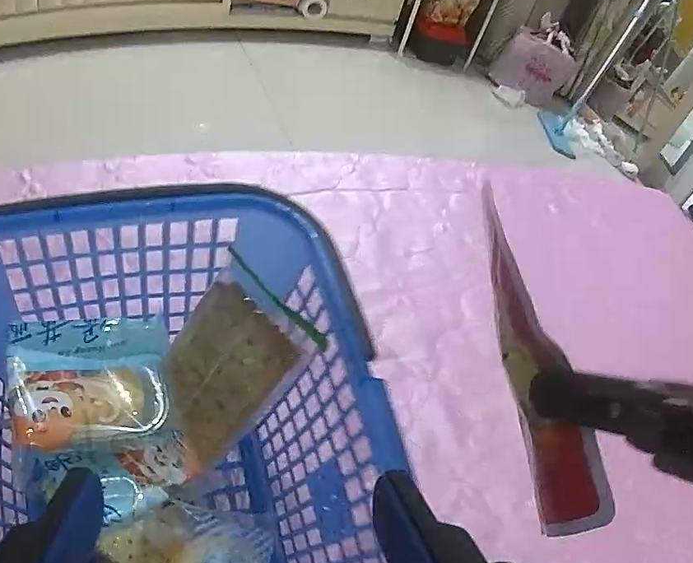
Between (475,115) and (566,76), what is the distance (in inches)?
20.43

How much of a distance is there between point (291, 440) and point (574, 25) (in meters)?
2.11

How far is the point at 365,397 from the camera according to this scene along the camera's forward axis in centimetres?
17.8

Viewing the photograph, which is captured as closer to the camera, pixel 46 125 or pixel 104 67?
pixel 46 125

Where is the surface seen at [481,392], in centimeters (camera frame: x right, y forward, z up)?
(9.9, 35.0, -7.6)

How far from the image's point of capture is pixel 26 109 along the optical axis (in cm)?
99.8

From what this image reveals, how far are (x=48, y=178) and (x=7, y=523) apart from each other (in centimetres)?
27.6

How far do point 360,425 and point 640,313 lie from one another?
43.6 centimetres

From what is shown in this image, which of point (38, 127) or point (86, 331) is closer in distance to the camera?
point (86, 331)

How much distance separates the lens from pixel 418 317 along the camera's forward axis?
0.37 meters

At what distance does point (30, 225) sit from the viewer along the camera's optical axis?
18.0cm

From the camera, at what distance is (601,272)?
1.621 ft

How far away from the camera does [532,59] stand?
1615mm

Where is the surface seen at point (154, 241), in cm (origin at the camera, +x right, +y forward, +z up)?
(-8.5, 21.4, 1.9)

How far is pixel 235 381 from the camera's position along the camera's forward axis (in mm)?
221

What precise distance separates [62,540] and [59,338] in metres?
0.15

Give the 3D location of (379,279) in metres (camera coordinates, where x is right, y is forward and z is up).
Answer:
(0.025, 0.381, 0.002)

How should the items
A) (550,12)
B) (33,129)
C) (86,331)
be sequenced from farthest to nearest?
(550,12) > (33,129) > (86,331)

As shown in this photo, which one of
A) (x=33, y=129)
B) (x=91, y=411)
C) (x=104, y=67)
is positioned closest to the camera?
(x=91, y=411)

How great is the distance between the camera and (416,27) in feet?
5.23

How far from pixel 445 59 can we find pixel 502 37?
25.8cm

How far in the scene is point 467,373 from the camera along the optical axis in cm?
35.6

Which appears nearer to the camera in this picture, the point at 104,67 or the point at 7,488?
the point at 7,488
